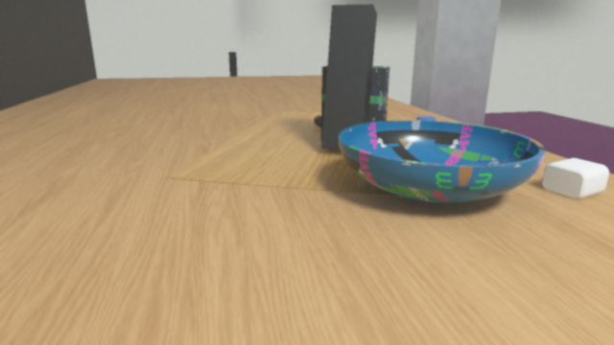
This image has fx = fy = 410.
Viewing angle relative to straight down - 72°
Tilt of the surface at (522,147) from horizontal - 78°
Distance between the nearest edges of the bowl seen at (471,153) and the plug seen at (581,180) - 3.3 cm
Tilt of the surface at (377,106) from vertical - 0°
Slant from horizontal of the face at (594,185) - 90°
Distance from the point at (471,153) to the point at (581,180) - 11.8 cm
